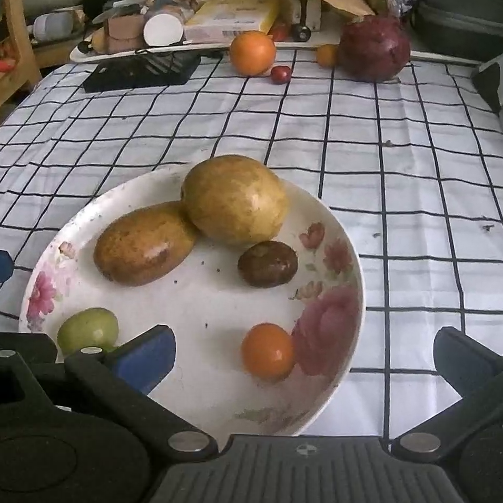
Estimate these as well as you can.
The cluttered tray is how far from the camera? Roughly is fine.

45 centimeters

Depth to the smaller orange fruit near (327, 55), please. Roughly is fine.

42 centimeters

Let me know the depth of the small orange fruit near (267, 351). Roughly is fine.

19 centimeters

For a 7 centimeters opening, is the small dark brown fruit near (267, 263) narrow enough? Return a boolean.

true

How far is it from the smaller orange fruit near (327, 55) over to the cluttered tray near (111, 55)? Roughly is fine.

29 centimeters

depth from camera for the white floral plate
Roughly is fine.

23 centimeters

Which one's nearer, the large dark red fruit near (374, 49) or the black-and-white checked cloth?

the black-and-white checked cloth

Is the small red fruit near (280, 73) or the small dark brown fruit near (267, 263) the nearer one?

the small dark brown fruit

